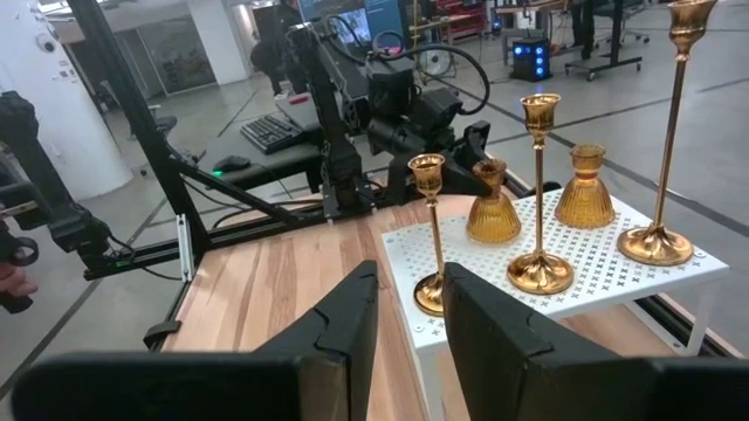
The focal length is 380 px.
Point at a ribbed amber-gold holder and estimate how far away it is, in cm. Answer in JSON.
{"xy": [493, 227], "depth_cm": 47.2}
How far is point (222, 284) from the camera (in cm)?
77.2
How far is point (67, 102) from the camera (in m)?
3.657
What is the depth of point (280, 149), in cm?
128.4
